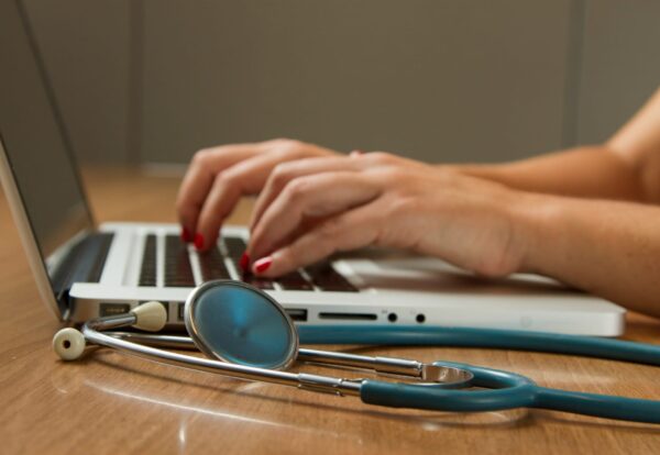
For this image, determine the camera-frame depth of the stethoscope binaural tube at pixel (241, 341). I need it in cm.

59.5 cm.

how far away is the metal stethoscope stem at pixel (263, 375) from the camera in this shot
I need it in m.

0.566 m.

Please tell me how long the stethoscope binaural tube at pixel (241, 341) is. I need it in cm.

16.1 cm.

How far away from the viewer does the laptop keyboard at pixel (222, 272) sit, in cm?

78.7 cm.

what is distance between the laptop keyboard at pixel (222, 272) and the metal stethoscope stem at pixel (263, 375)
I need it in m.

0.226 m.

